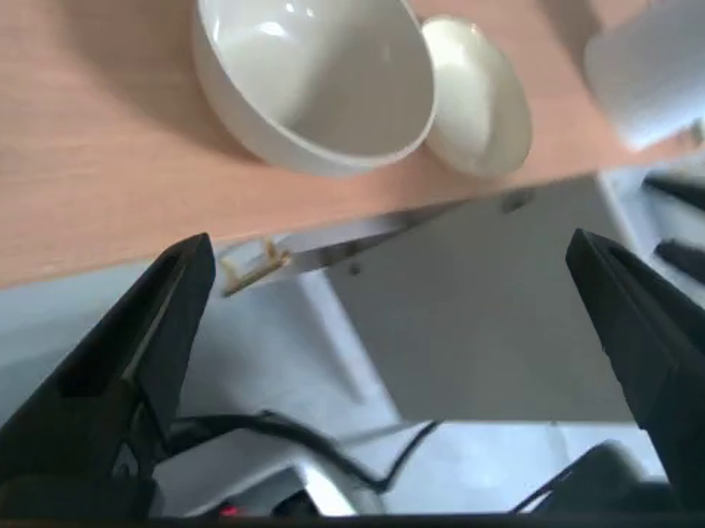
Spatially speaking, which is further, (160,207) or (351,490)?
(351,490)

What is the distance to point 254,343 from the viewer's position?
1039mm

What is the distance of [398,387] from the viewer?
3.374ft

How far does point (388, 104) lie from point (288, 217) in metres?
0.097

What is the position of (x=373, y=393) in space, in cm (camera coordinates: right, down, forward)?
(5.2, 32.6, 119.3)

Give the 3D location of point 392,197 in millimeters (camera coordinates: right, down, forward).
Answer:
(27, -46, 328)

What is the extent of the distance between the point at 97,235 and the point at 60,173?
1.27 inches

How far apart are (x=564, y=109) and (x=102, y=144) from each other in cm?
47.7

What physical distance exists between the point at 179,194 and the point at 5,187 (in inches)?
2.85

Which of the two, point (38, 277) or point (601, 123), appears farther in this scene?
point (601, 123)

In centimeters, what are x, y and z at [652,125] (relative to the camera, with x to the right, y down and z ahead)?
(35.4, -16.4, 55.7)

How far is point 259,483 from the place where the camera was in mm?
756

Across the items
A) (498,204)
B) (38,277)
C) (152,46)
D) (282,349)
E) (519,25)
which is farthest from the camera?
(282,349)

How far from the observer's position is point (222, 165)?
0.262m

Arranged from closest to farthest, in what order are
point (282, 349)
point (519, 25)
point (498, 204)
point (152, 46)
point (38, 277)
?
point (38, 277), point (152, 46), point (519, 25), point (498, 204), point (282, 349)

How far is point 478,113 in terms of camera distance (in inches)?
16.60

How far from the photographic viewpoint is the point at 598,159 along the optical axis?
533 mm

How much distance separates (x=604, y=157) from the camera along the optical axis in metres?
0.545

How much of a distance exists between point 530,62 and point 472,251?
12.51 inches

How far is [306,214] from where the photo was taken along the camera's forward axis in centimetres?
28.3

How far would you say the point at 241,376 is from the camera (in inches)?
39.65

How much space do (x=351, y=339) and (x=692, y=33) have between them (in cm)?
88.9

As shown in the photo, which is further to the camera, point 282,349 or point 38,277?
point 282,349
